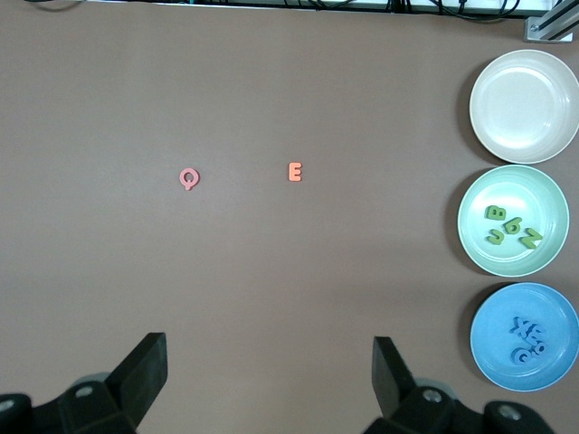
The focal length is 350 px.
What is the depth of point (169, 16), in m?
0.619
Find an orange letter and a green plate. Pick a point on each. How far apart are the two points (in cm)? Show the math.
Orange letter: pixel (294, 166), depth: about 62.5 cm
Green plate: pixel (513, 212), depth: about 63.3 cm
Offset in the image plane: about 40.6 cm
Depth offset = 63.3 - 62.5 = 0.8 cm
Straight-line distance = sqrt(offset in the image plane^2 + depth offset^2) = sqrt(40.6^2 + 0.8^2) = 40.6 cm
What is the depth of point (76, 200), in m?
0.626
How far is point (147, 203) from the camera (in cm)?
62.8
